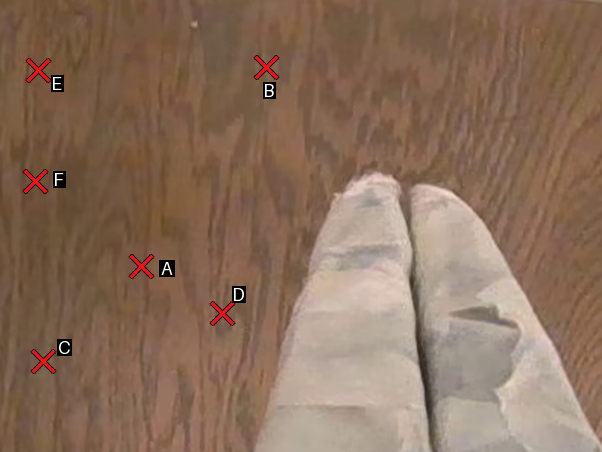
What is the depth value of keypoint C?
The camera is 0.623 meters from keypoint C.

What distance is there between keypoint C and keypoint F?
My estimate is 0.117 meters.

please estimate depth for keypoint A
That's 0.632 meters.

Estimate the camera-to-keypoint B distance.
About 0.651 meters from the camera.

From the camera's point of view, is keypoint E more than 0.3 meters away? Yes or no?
yes

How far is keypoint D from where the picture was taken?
Looks like 0.631 meters.

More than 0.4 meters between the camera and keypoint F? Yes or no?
yes

